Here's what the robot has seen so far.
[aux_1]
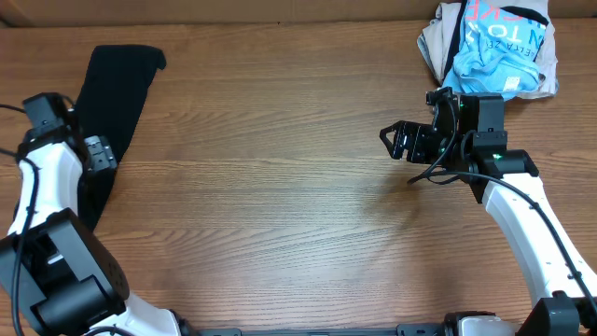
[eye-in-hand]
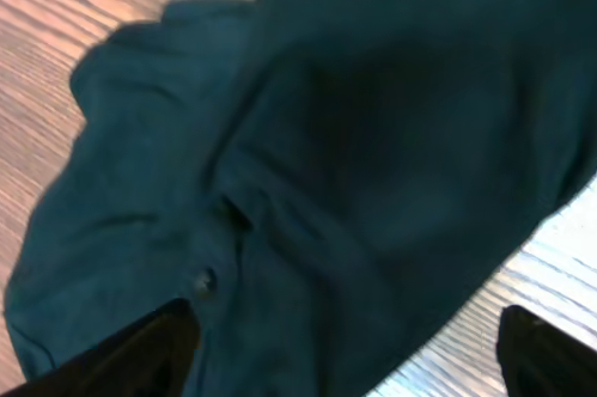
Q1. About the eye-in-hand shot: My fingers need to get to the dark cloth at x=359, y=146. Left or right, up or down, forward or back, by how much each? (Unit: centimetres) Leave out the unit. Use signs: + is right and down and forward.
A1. 0.5, -1.5, 8.2

